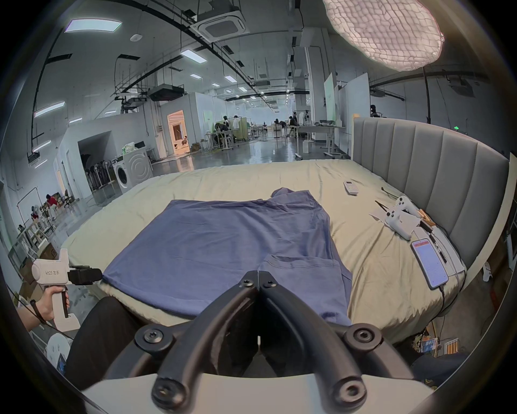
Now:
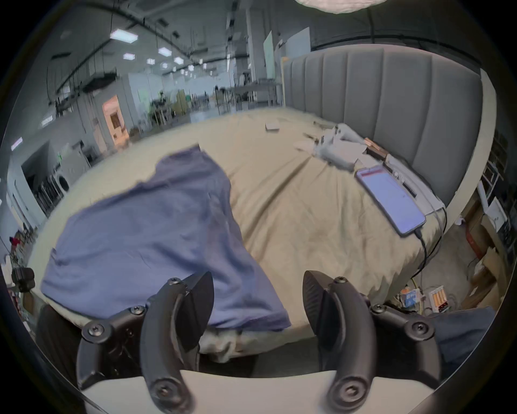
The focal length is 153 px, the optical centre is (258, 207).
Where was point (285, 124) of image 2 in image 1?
[360, 187]
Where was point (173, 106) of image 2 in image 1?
[235, 132]
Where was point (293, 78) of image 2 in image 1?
[363, 137]
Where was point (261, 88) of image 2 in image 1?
[322, 130]
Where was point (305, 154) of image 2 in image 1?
[380, 223]
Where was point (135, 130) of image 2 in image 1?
[196, 146]
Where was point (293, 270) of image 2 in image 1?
[376, 302]
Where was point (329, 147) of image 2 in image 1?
[396, 221]
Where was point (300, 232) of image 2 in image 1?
[380, 281]
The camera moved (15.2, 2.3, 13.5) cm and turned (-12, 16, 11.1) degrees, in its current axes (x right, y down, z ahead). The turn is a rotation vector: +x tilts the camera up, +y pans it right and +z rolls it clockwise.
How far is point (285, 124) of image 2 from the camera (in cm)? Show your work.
Match in image 1: (360, 187)
Lens distortion: too large to triangulate
Estimated depth ≈ 55.4 cm
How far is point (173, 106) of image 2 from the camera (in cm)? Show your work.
Match in image 1: (235, 132)
Lens distortion: too large to triangulate
Estimated depth ≈ 536.7 cm
